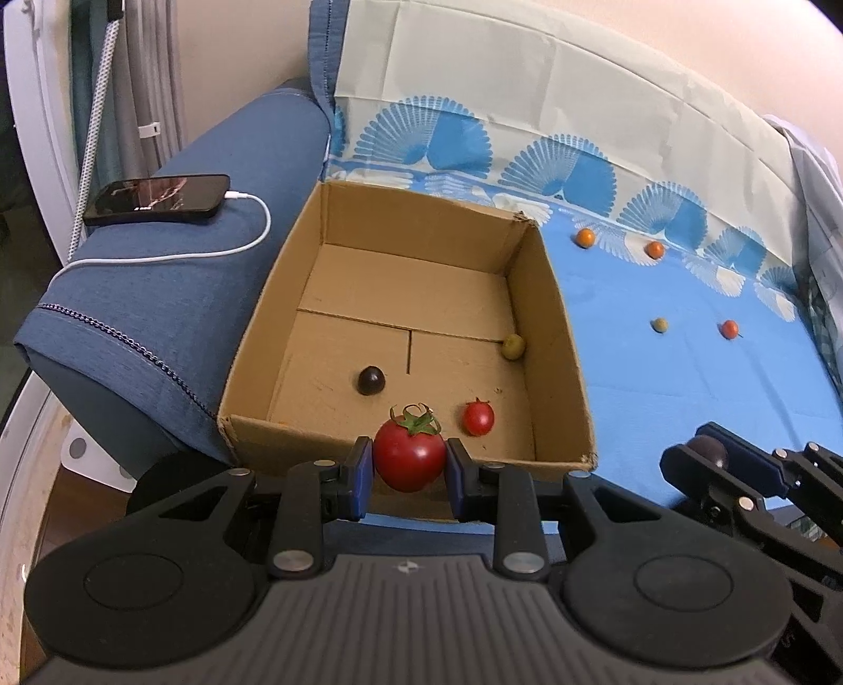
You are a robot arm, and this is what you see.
In the camera view, does sliding the green fruit at (513,345) away from the phone mean moving it left or right? Right
If a strip of tape covers one side edge of the picture far enough to hide the red cherry tomato at (478,417) but not the phone, which edge is it on: right or left? Right
